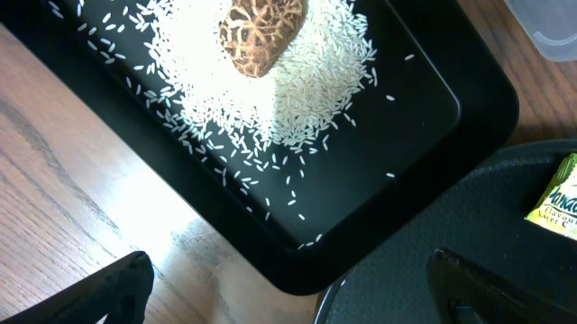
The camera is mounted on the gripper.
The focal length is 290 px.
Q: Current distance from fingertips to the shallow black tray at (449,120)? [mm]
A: approx. 176 mm
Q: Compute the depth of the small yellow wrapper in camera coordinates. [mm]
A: approx. 217 mm
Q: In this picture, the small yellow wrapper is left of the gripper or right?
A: right
